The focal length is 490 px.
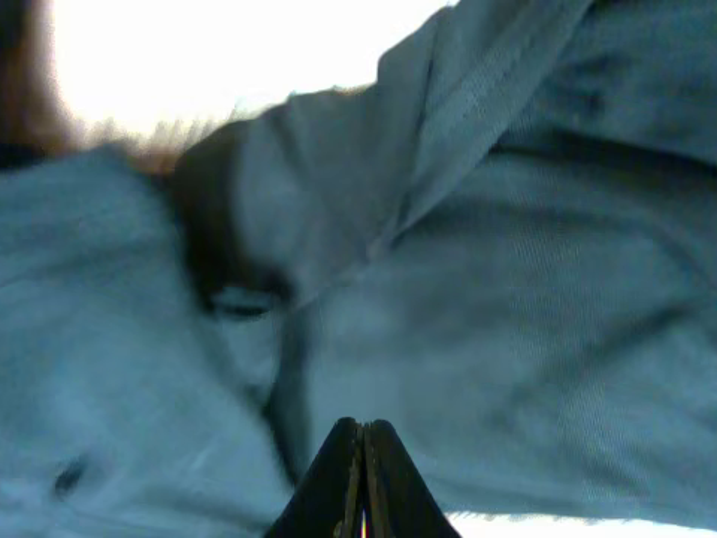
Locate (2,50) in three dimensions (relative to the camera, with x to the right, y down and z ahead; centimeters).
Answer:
(-11.4, -7.0, 15.5)

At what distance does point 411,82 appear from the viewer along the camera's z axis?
133 mm

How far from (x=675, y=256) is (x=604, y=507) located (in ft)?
0.27

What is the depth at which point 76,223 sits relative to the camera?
0.520 ft

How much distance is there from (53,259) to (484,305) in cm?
14.4

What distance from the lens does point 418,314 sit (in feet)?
0.52

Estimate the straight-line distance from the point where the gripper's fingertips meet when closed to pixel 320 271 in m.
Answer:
0.07

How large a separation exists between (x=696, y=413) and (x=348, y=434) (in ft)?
0.40

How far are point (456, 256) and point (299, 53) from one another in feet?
0.25

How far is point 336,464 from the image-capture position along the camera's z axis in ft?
0.24

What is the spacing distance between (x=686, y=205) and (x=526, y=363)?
0.210 ft

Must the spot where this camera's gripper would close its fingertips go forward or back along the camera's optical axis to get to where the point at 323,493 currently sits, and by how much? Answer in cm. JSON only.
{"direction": "back", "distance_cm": 3.2}

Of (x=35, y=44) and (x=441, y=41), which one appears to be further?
(x=35, y=44)

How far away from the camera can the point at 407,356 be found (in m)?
0.16

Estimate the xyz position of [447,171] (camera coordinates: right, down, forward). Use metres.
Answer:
(0.025, -0.028, 0.138)

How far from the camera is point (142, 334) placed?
6.71 inches

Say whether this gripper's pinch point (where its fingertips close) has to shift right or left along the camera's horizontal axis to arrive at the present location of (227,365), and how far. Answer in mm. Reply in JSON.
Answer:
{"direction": "left", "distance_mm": 47}

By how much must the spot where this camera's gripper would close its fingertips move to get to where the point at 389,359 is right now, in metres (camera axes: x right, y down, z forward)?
(0.010, -0.004, 0.071)

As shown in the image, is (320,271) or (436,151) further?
(320,271)

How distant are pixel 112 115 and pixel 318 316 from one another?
0.09m

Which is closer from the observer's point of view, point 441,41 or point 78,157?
point 441,41

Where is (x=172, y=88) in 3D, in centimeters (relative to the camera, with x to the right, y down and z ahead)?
(-5.7, -5.5, 14.8)

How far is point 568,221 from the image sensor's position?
0.457 feet

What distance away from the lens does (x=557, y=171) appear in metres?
0.14

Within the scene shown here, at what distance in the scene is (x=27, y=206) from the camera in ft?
0.52
